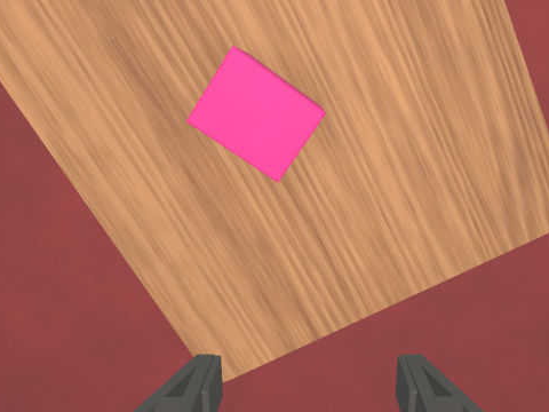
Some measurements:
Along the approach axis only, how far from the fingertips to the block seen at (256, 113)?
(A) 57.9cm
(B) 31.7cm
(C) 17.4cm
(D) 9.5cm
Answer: D
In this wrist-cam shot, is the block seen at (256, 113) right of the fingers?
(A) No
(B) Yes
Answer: A
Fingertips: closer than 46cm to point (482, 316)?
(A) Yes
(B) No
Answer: A
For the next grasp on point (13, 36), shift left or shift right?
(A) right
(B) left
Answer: B
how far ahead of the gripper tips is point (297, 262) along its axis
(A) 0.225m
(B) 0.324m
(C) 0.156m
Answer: C
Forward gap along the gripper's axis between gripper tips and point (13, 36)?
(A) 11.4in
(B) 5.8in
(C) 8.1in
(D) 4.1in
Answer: B
